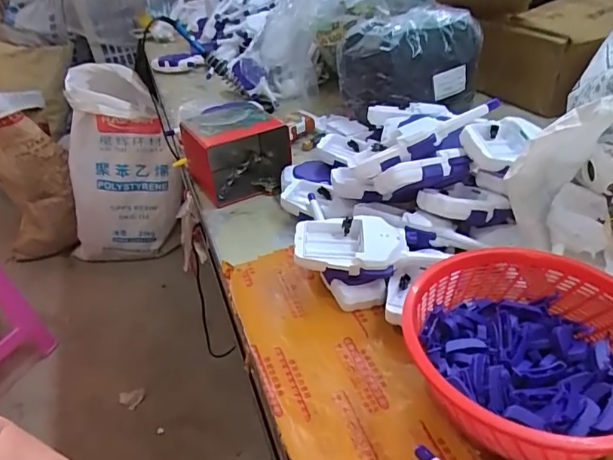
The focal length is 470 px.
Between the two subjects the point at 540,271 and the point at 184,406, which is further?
the point at 184,406

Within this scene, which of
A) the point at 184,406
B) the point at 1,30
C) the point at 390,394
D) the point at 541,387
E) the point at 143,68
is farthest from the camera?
the point at 1,30

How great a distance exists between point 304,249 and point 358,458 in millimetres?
203

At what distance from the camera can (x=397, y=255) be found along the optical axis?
461 mm

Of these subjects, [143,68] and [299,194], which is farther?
[143,68]

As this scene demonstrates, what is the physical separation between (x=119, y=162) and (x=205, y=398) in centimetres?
74.6

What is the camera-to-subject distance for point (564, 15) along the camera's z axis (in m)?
0.786

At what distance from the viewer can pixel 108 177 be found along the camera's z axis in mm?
1451

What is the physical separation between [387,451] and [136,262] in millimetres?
1508

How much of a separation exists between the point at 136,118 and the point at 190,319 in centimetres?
56.4

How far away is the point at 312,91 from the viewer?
0.947 meters

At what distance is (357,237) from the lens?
48.7 cm

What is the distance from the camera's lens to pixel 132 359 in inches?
51.63

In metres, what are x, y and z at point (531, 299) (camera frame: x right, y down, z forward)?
(0.201, 0.061, 0.424)

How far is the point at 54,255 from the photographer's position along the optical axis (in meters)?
1.716

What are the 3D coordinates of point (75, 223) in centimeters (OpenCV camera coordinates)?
(-76.4, -2.1, 157.2)

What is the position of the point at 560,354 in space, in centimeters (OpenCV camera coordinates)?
(20.2, 9.9, 37.9)

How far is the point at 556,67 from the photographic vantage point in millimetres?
774

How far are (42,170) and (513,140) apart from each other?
138.7 cm

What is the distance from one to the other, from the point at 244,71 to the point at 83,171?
2.830 ft

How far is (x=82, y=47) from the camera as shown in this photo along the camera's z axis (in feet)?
5.993

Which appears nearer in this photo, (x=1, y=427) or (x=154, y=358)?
(x=1, y=427)

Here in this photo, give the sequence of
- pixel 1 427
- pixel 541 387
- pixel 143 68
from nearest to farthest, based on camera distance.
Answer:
pixel 1 427, pixel 541 387, pixel 143 68
